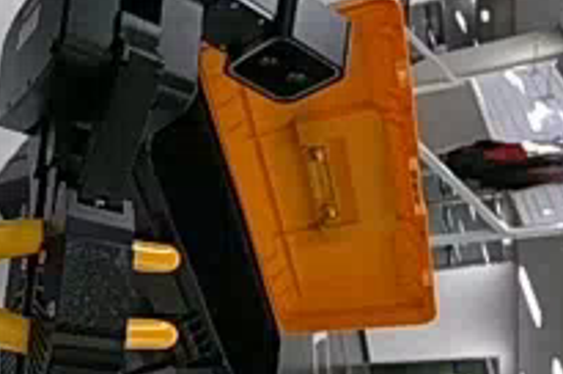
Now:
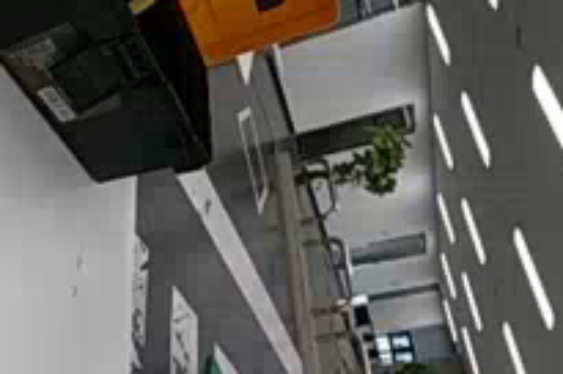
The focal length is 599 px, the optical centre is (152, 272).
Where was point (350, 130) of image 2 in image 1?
[427, 372]
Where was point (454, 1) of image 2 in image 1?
[550, 274]
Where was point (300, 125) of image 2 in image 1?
[376, 355]
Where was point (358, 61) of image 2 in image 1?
[443, 305]
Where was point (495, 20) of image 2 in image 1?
out of view
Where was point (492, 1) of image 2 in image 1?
out of view
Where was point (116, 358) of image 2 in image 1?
out of view
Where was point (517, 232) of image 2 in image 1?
out of view
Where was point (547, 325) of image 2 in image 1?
out of view
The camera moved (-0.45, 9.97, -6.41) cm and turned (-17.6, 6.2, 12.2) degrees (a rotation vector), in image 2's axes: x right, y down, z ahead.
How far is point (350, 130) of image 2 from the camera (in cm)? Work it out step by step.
Same point in image 1: (427, 372)
Lens distortion: small
Corrected for the turn = (427, 372) rotated by (17.6, -6.2, -12.2) degrees = (349, 135)
Shift in y = 135 - 130 = 5 px, too small to triangulate
Estimated depth ≈ 1042.5 cm
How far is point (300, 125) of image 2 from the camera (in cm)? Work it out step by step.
Same point in image 1: (376, 355)
Lens distortion: small
Corrected for the turn = (376, 355) rotated by (17.6, -6.2, -12.2) degrees = (300, 129)
Shift in y = 129 - 125 = 4 px, too small to triangulate
Estimated depth ≈ 1051.5 cm
